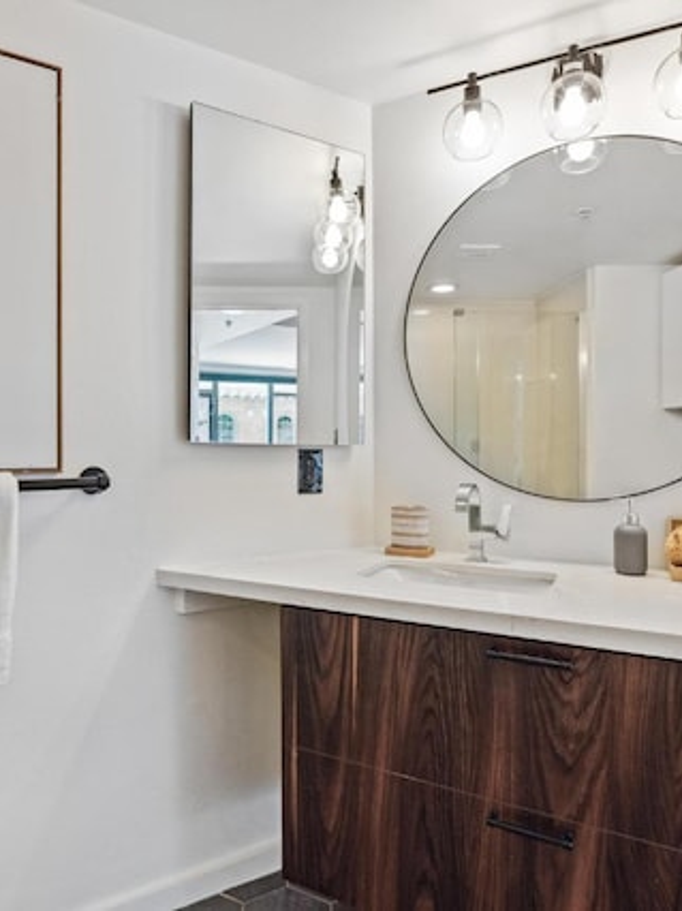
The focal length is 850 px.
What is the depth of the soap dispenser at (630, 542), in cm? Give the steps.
Endpoints: (630, 499), (630, 576)
Physical size ≈ 17.7 cm
Size in the image = 576 - 499 = 77 px
Depth = focal length × physical size / size in the image = 850 × 17.7 / 77 = 195.4 cm
